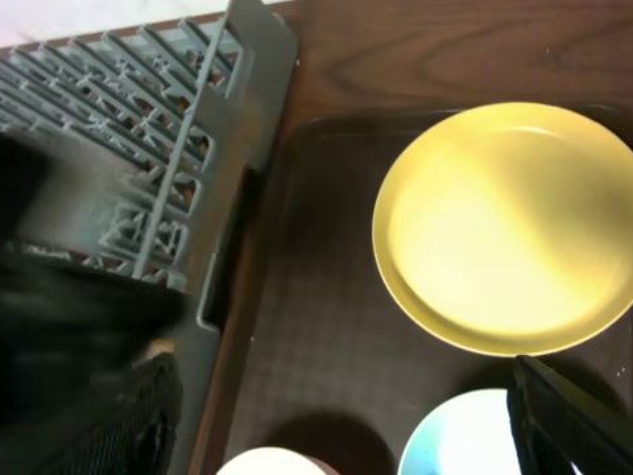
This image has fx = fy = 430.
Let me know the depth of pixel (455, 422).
About 264 mm from the camera.

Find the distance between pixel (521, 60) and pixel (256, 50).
That's roughly 232 mm.

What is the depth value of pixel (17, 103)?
Its depth is about 515 mm.

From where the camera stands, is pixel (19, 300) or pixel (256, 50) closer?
Going with pixel (19, 300).

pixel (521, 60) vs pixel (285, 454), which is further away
Probably pixel (521, 60).

